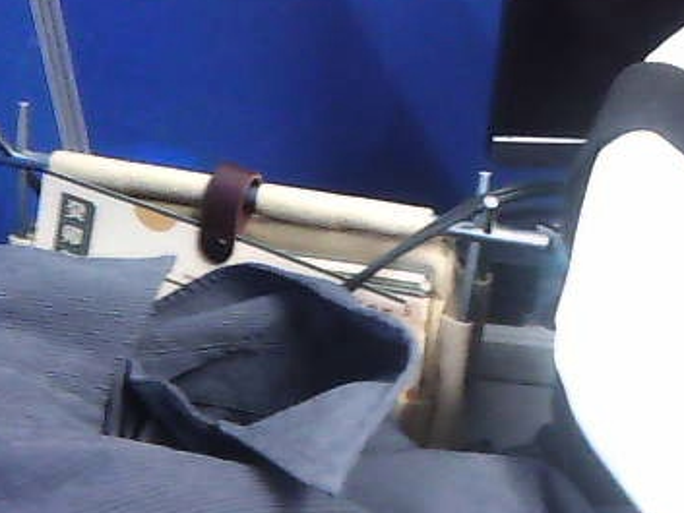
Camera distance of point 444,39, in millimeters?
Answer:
approximately 515 mm
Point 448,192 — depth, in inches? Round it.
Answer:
approximately 23 in
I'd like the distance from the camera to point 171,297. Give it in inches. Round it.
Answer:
approximately 13 in
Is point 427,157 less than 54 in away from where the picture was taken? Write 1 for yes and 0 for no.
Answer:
1
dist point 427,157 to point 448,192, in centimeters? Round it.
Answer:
approximately 3 cm
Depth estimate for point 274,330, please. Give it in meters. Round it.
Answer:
approximately 0.32 m
